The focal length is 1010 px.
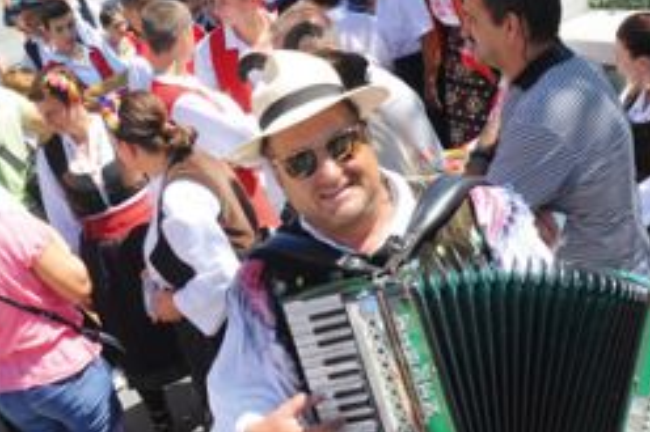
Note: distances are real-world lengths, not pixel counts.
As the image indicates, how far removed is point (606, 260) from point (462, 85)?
2340 millimetres

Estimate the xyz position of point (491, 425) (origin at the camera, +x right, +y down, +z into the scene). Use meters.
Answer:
(0.33, 0.42, 2.06)

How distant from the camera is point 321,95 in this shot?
7.58ft

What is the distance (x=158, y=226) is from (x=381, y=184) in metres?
1.61

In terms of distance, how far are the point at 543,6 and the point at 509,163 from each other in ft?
1.55

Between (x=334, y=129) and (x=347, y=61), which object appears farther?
(x=347, y=61)

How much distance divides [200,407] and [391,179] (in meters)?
3.24

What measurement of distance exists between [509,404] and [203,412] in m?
3.52

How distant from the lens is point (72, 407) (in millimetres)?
3907

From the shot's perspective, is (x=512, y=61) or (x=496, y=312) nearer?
(x=496, y=312)

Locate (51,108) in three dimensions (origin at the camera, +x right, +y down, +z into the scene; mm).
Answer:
(-1239, -487, 4508)

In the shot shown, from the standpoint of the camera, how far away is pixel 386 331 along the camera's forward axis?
1967 millimetres

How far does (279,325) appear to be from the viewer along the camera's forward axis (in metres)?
2.22

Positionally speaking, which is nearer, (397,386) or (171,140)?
(397,386)

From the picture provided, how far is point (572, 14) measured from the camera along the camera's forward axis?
5.53 metres

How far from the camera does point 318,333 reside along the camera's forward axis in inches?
78.8

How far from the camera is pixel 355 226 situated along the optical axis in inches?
89.7

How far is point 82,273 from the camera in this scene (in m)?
3.87

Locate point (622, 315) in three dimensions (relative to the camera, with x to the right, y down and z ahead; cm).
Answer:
(57, 19, 196)

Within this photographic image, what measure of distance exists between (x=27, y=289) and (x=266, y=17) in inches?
91.7

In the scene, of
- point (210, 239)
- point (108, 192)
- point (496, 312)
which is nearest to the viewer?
point (496, 312)

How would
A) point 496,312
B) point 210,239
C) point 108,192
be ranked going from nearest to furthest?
point 496,312, point 210,239, point 108,192

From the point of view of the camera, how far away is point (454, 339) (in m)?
1.99
